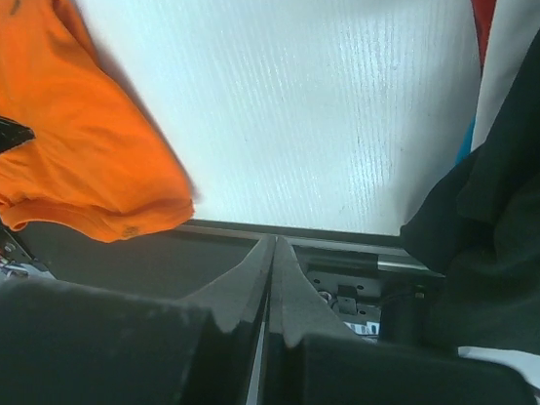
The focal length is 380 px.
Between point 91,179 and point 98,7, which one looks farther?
point 91,179

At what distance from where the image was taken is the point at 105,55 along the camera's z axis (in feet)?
0.844

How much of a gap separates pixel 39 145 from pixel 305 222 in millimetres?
245

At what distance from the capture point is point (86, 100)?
0.278m

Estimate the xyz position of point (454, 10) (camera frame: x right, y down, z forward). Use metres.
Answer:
(0.100, -0.104, 0.198)

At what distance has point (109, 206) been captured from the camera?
35.0 cm

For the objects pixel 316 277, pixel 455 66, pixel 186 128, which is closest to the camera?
pixel 455 66

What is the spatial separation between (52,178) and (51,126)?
6.9cm

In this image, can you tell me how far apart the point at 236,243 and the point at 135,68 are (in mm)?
185

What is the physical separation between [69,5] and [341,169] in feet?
0.704

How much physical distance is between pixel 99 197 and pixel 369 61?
259 millimetres

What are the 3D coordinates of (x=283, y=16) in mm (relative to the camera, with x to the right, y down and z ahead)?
(8, -110, 218)

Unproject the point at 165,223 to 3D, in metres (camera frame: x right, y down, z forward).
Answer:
(-0.094, 0.019, 0.342)

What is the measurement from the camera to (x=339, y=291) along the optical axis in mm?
367

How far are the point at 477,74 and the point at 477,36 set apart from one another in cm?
2.4

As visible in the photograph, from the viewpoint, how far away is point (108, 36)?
0.811 feet

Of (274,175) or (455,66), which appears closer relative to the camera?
(455,66)

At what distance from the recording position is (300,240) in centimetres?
35.2

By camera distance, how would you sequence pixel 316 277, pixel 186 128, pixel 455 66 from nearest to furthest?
pixel 455 66
pixel 186 128
pixel 316 277

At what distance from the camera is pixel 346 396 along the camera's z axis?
37 millimetres

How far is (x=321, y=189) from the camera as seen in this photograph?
12.07 inches

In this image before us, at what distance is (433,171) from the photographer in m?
0.274

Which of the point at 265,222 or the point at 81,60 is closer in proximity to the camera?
the point at 81,60
